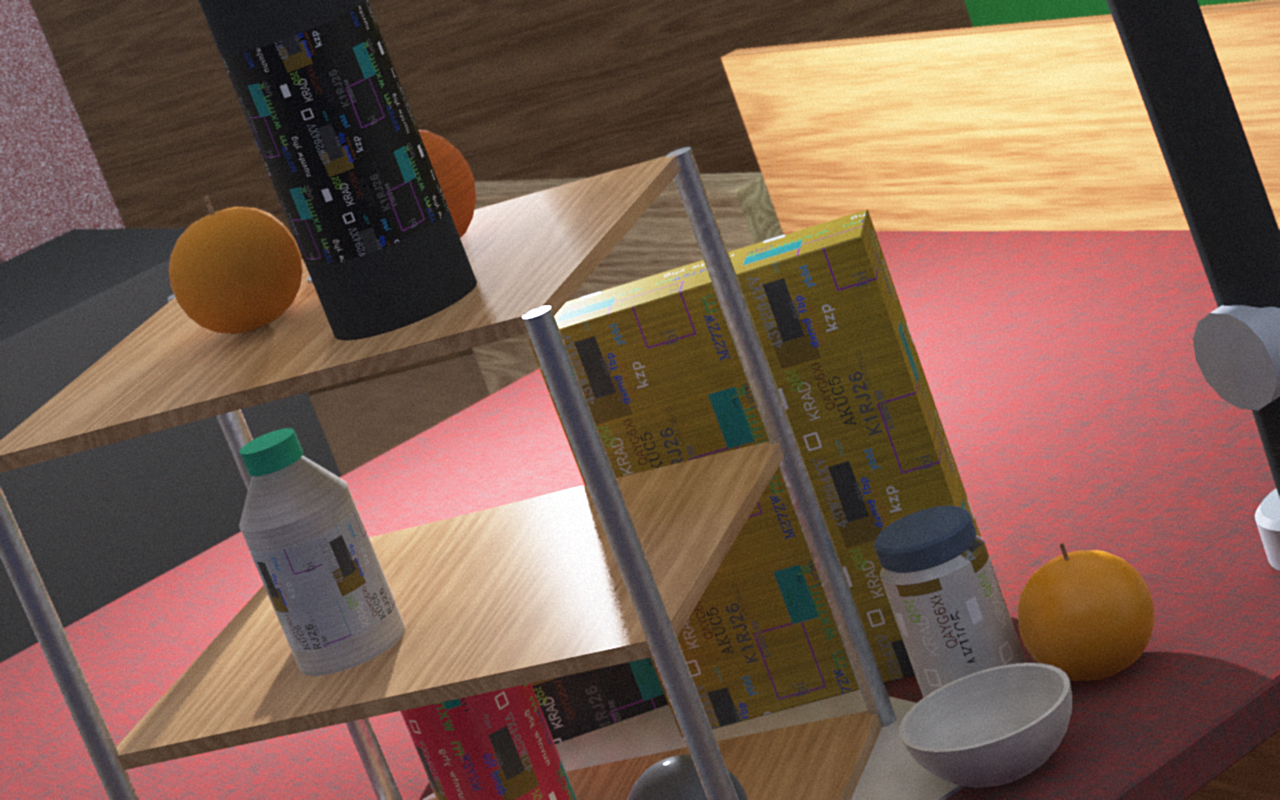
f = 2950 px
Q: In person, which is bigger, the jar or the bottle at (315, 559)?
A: The bottle.
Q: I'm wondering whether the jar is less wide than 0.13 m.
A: Yes.
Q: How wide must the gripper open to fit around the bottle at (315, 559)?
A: 0.06 m.
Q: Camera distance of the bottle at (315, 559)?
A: 1.51 m.
